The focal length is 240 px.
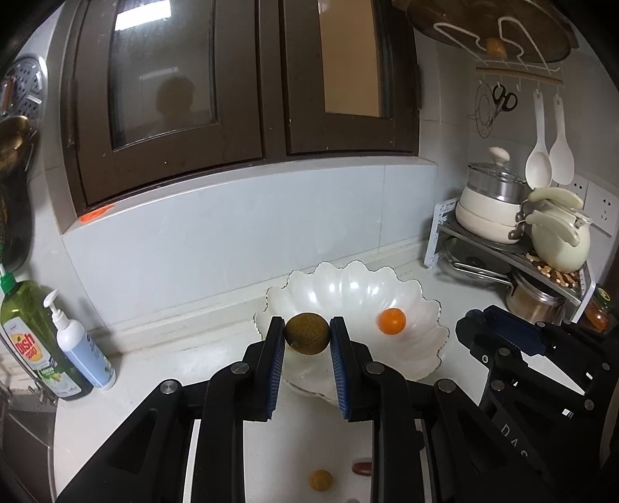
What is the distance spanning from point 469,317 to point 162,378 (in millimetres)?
415

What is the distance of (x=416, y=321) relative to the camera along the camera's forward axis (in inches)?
13.89

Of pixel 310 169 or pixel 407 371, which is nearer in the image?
pixel 407 371

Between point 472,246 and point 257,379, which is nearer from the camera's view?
point 257,379

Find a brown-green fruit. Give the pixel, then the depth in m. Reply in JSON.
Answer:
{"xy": [307, 333], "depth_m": 0.114}

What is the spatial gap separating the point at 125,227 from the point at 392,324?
0.44m

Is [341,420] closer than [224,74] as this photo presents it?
Yes

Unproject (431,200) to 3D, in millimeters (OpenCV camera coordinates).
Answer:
(315, -156, 527)

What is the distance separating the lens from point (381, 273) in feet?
1.40

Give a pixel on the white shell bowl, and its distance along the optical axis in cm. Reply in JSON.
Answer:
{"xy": [348, 286], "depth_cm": 44.0}

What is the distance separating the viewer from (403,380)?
0.227 ft

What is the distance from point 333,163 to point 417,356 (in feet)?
1.15

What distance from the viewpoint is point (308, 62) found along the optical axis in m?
0.32

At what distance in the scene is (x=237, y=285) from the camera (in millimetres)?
404

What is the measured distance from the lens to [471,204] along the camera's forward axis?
391 millimetres

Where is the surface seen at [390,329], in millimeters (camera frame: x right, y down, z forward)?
(136, 107, 357)

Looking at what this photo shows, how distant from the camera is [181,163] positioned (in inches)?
12.88

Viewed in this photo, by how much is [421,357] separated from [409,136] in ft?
1.64

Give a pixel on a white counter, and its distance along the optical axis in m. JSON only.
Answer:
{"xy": [185, 367], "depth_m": 0.327}

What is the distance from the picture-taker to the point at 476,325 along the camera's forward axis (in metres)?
0.12
